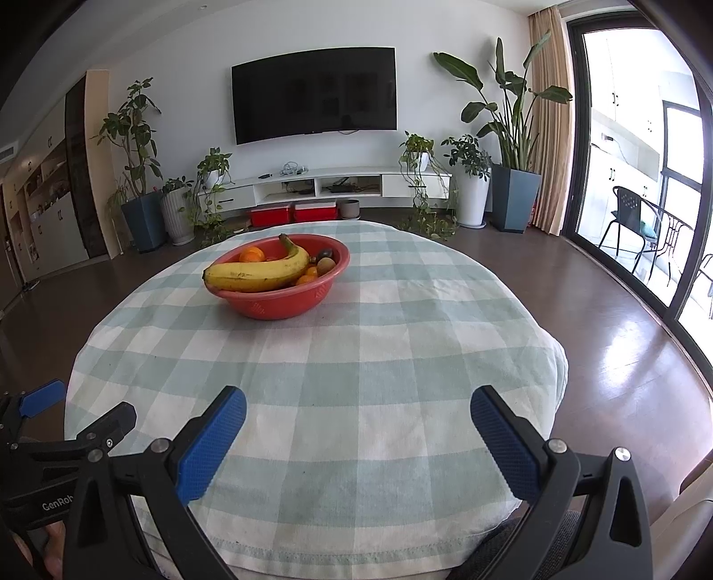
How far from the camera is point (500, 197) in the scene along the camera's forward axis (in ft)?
6.149

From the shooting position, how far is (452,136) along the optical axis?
1861 millimetres

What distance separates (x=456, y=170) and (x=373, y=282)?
6.385 ft

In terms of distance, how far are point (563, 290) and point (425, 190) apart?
1.190 meters

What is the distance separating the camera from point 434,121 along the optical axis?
5.890ft

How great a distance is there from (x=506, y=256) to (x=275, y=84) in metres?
2.204

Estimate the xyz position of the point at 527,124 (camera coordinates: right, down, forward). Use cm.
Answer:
(151.5, -164.9, 165.5)

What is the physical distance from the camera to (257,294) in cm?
26.9

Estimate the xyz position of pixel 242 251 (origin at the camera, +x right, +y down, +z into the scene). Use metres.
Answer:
(-0.170, -0.086, 0.373)

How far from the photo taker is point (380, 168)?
1.974 metres

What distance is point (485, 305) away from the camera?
34.0cm

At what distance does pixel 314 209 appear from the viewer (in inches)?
81.97

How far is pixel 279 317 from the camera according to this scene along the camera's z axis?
0.315 meters

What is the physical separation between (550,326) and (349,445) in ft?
4.099

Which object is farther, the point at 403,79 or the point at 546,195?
the point at 546,195

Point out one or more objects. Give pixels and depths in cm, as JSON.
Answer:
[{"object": "banana", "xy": [256, 275], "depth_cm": 29.3}, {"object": "red bowl", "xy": [279, 304], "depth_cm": 29.1}]

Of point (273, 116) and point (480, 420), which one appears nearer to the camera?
point (480, 420)

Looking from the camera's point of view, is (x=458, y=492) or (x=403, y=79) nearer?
(x=458, y=492)
